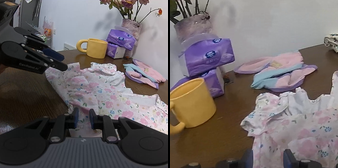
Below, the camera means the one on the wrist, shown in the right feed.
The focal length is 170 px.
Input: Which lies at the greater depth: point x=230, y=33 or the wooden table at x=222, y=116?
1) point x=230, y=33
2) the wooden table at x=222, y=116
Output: 1) point x=230, y=33
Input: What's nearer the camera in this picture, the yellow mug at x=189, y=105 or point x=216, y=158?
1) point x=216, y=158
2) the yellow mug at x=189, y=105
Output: 1) point x=216, y=158
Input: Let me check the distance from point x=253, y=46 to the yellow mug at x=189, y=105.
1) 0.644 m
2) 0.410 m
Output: 2) 0.410 m
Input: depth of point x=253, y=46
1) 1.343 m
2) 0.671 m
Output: 2) 0.671 m
